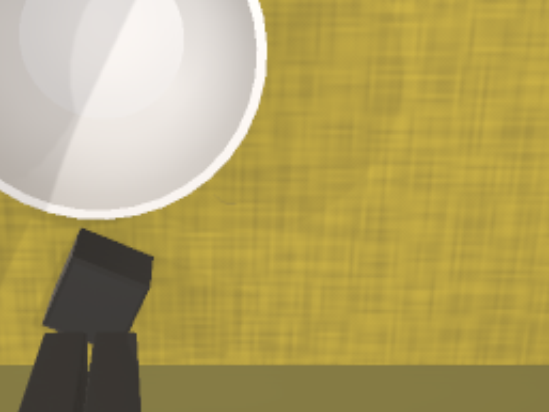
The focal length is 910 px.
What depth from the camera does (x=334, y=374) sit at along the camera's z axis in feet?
1.142

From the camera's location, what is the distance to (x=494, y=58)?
30.8 cm

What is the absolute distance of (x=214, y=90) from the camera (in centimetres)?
28.8

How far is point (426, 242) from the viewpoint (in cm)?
33.0

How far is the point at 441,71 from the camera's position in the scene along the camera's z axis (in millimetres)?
308

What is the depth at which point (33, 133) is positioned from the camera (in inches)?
11.45

